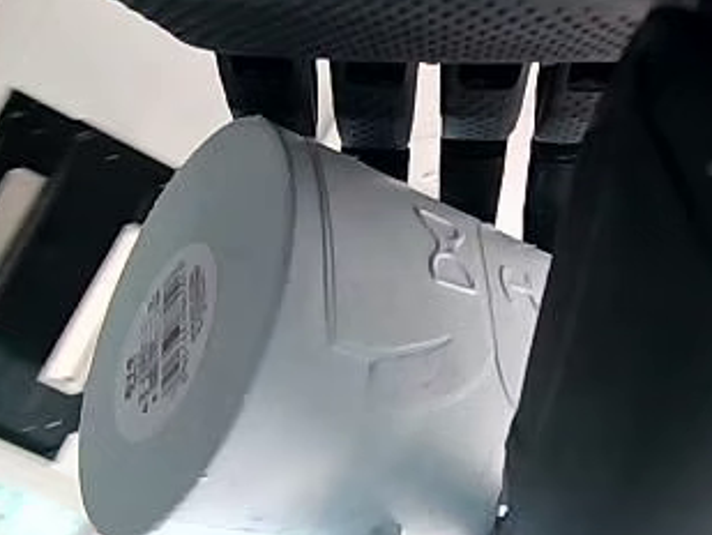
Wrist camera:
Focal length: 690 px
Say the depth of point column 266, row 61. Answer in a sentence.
From where the picture was taken, point column 266, row 61 is about 0.123 meters away.
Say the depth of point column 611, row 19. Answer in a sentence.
From where the picture was taken, point column 611, row 19 is about 0.072 meters away.
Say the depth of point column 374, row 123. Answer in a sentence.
From where the picture was taken, point column 374, row 123 is about 0.140 meters away.
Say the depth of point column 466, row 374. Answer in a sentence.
From where the picture was taken, point column 466, row 374 is about 0.094 meters away.
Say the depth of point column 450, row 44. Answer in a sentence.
From where the picture was taken, point column 450, row 44 is about 0.085 meters away.
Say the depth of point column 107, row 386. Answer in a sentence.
From where the picture was taken, point column 107, row 386 is about 0.120 meters away.
